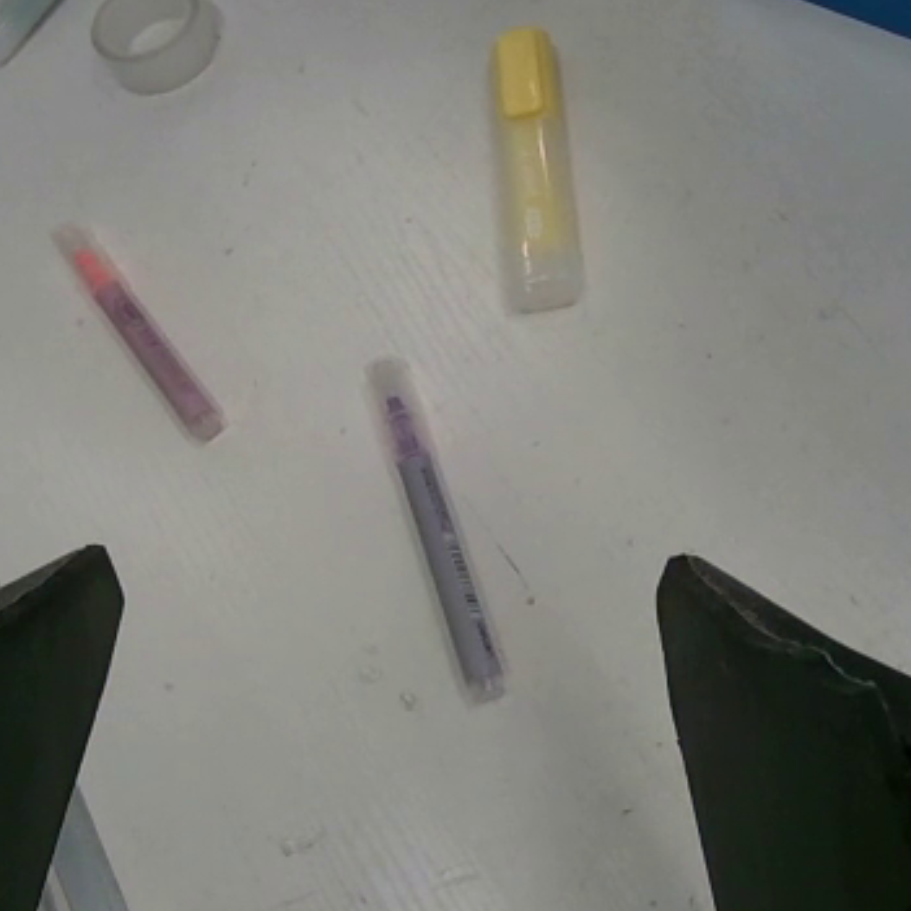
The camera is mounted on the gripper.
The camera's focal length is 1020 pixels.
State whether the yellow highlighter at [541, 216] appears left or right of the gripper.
Right
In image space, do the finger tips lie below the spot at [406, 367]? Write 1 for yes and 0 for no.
1
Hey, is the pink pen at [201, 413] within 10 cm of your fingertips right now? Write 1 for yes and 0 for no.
0
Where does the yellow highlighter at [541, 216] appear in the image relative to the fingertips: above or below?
Above
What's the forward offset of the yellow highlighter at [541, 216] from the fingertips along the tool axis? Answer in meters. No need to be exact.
Approx. 0.21 m
